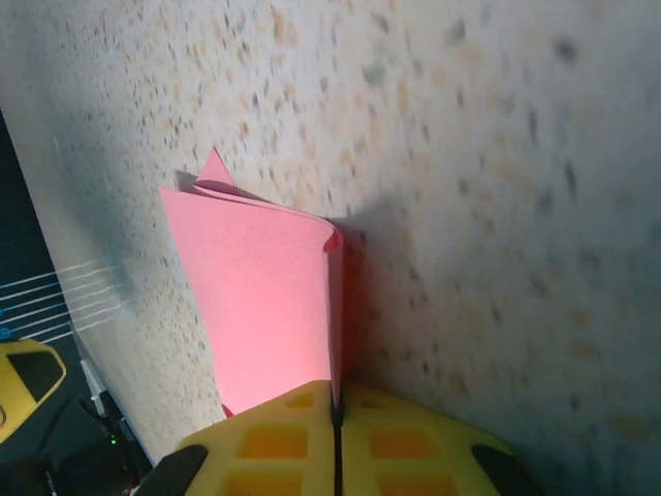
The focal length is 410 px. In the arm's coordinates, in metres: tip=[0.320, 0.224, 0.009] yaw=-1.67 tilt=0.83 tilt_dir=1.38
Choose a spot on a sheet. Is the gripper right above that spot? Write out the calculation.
Sheet: at (269, 300)
Going straight down, the gripper lands at: (347, 395)
Gap right in the image ≈ -0.030 m
Gap up in the image ≈ 0.014 m
Image right, in the arm's axes = (cos(yaw), sin(yaw)) = (cos(-1.67), sin(-1.67)) = (-0.099, -0.995)
Image up, in the arm's axes = (-sin(yaw), cos(yaw)) = (0.995, -0.099)
Move = gap right × image right + gap up × image up = -0.030 × (-0.099, -0.995) + 0.014 × (0.995, -0.099) = (0.017, 0.028) m
New position = tip + move = (0.320, 0.224) + (0.017, 0.028) = (0.337, 0.252) m
Distance to move = √(0.017² + 0.028²) = 0.033 m
Lined up (within 0.02 m)? 0.033 ≥ 0.02, so no
